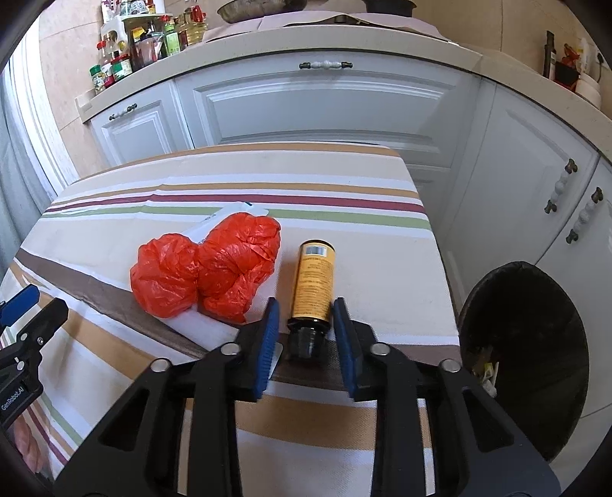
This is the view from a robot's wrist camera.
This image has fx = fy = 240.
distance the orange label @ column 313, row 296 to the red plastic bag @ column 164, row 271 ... 0.077 m
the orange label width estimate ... 0.020 m
